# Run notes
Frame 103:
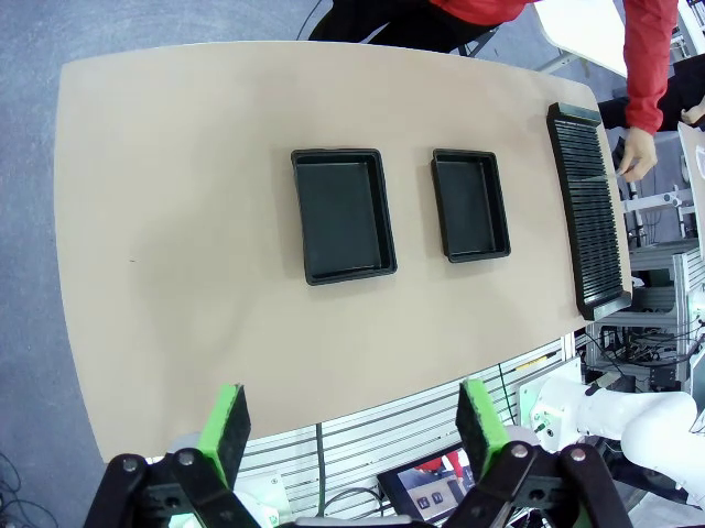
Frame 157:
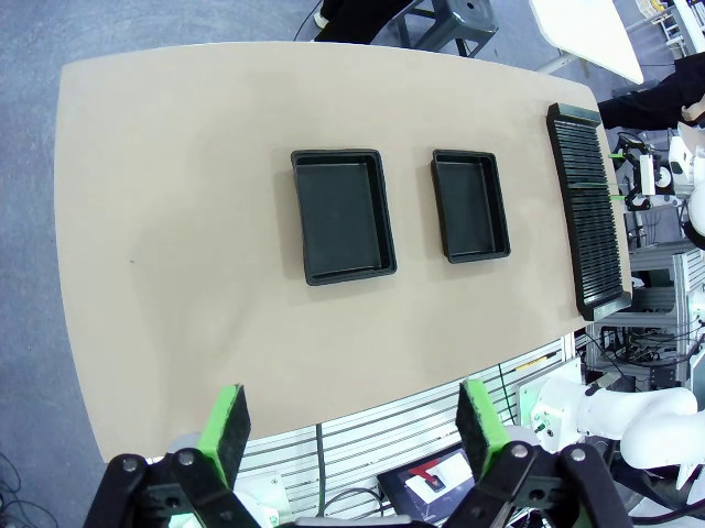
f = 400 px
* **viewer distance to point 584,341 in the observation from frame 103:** 186.0cm
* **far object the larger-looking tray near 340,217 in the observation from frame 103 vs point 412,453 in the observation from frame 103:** point 412,453 in the observation from frame 103
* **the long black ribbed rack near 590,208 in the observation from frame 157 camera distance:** 77.9cm
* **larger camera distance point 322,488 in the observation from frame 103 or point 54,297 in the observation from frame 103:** point 54,297 in the observation from frame 103
